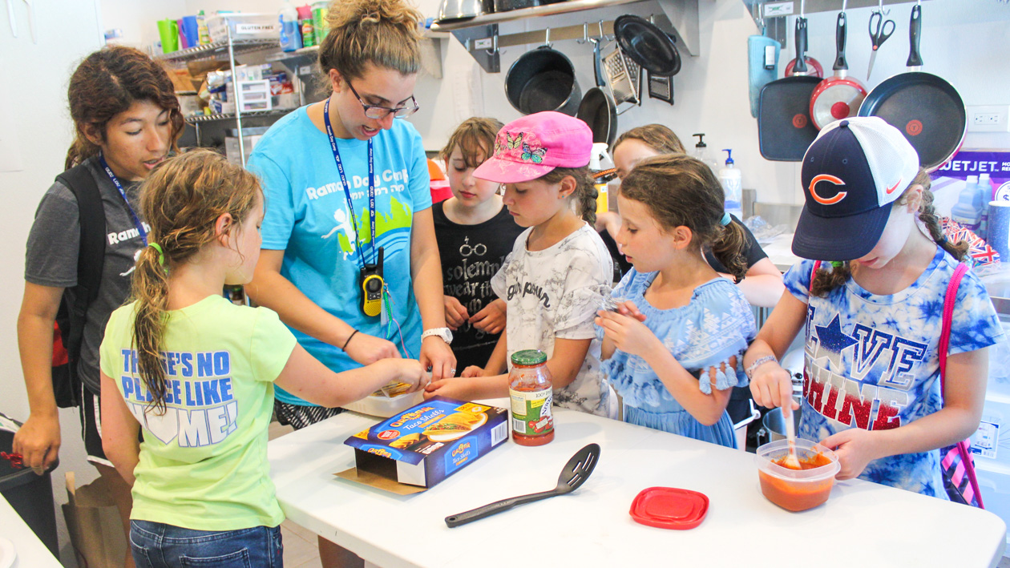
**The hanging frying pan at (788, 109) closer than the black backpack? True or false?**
false

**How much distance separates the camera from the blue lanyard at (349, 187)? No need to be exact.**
6 feet

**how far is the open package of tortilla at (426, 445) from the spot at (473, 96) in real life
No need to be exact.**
8 feet

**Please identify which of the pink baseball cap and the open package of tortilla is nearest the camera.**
the open package of tortilla

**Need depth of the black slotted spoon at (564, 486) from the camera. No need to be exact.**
5 feet

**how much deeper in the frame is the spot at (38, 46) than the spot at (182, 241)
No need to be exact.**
3 feet

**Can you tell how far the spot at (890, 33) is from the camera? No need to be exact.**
8 feet

